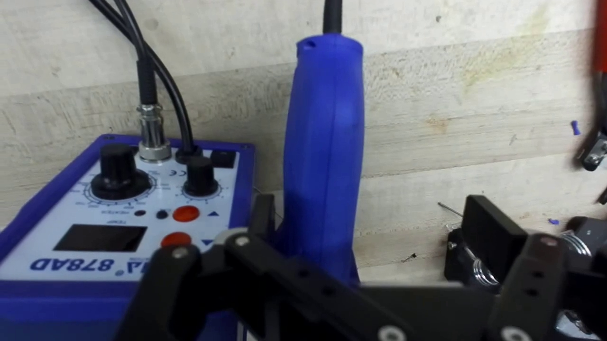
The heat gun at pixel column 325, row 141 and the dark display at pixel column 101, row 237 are 0.104 meters apart.
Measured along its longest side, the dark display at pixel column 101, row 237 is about 0.031 meters.
